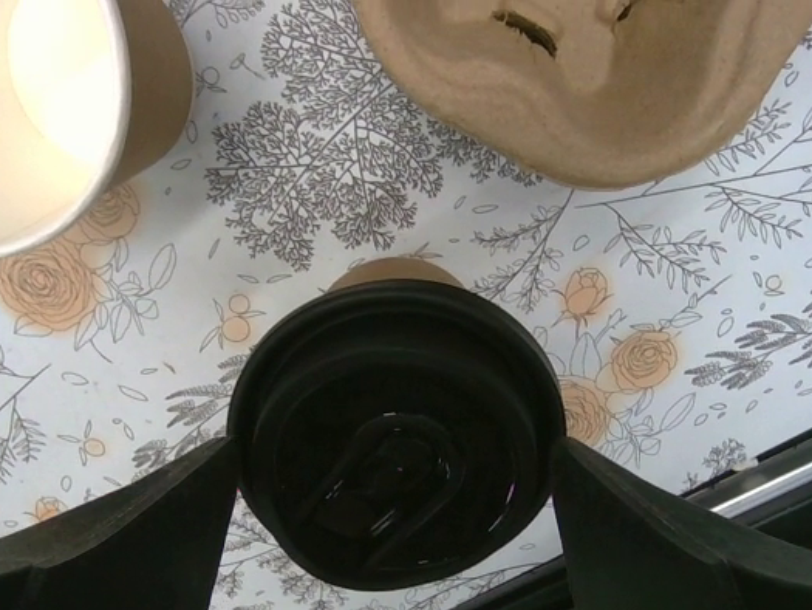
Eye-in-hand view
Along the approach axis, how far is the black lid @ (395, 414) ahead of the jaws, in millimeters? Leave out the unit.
5

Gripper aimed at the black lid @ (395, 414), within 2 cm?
yes

